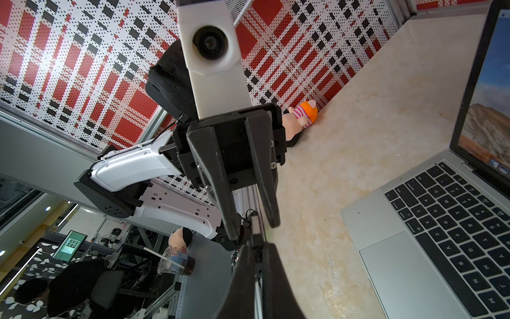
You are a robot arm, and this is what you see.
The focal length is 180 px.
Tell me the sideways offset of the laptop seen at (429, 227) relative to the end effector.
Laterally, the laptop seen at (429, 227) lies away from the gripper tips by 26.1 cm right.

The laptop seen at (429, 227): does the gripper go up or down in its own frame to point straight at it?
In the tool frame, pointing straight at the laptop seen at (429, 227) requires the gripper to move down.

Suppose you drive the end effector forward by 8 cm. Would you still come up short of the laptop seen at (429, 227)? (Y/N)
Y

